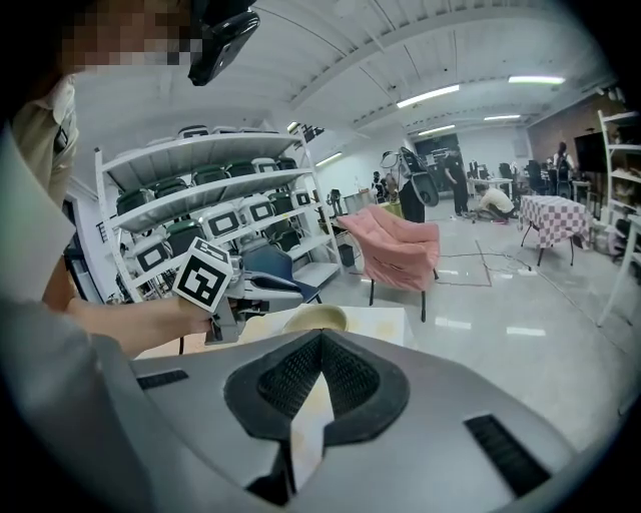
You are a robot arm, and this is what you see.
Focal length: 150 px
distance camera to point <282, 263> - 131 cm
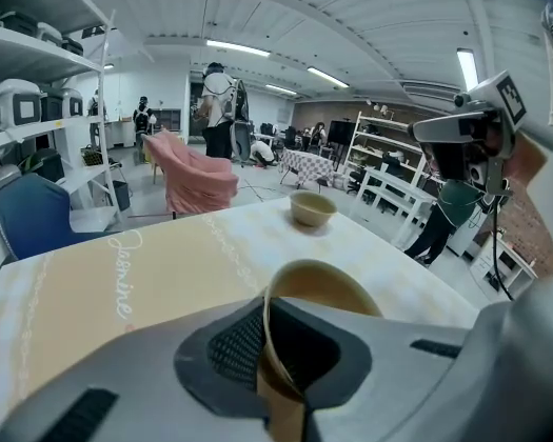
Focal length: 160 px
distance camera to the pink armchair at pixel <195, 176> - 96 cm
